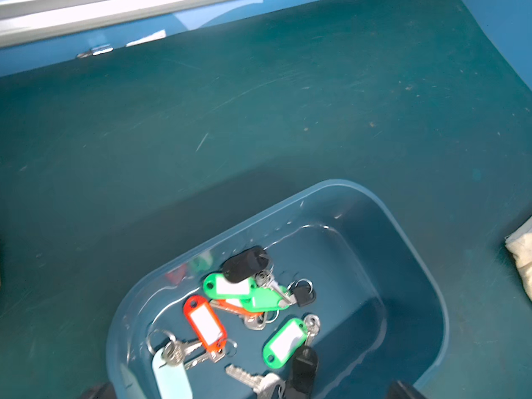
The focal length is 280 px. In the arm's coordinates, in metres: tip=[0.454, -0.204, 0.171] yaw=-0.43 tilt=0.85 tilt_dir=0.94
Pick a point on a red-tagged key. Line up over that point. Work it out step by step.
Red-tagged key: pixel (198, 312)
Going straight down, the gripper lands at: (211, 350)
Error right in the picture ~ -0.013 m
Error up in the picture ~ 0.028 m
Picture right, in the arm's axes = (cos(yaw), sin(yaw)) = (cos(-0.43), sin(-0.43)) = (0.909, -0.417)
Picture up, in the arm's axes = (-sin(yaw), cos(yaw)) = (0.417, 0.909)
Move = error right * picture right + error up * picture up = -0.013 * (0.909, -0.417) + 0.028 * (0.417, 0.909) = (0.000, 0.031) m
Target = tip + move = (0.454, -0.204) + (0.000, 0.031) = (0.454, -0.173) m
Distance to move = sqrt(0.000**2 + 0.031**2) = 0.031 m
Lined up before the move (within 0.02 m)? 0.031 >= 0.02, so no
